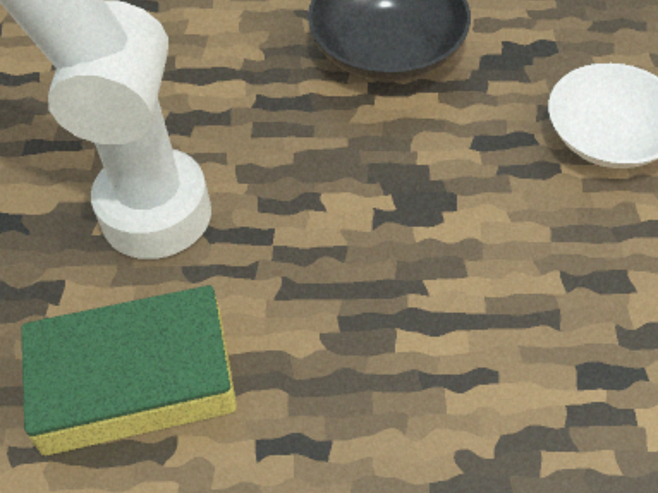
[request] From where this photo was taken, how far away is the bowl at [617, 115]?
A) 39.1cm
B) 67.7cm
[reply] B) 67.7cm
[request] Please tell me the depth of point [169, 62] as seen from the camera.
A) 137.7cm
B) 73.6cm
C) 21.1cm
D) 39.4cm
[reply] B) 73.6cm
[request] Work out how far the bowl at [617, 115] is from point [169, 62].
A) 60.4cm
B) 33.0cm
[reply] B) 33.0cm
